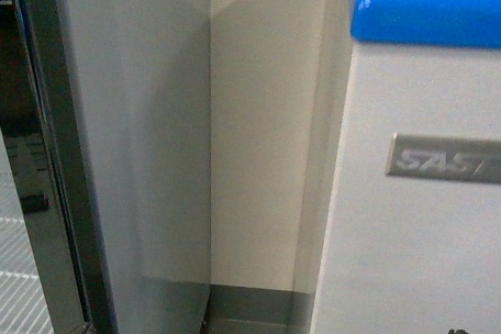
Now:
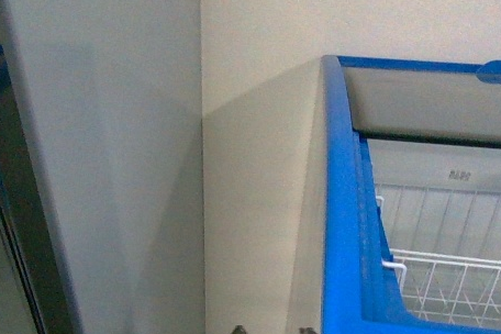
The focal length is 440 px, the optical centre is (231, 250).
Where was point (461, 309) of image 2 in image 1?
hidden
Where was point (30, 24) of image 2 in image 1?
out of view
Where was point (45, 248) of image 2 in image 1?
[74, 141]
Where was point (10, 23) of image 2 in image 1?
out of view
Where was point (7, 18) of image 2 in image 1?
out of view
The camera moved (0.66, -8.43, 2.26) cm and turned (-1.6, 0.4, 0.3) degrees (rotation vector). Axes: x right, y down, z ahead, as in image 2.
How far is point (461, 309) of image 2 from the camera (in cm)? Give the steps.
Same point in image 1: hidden, so can't triangulate
Depth ≈ 71.6 cm
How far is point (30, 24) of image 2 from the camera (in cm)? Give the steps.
Same point in image 1: out of view, so can't triangulate
Depth ≈ 23.4 cm
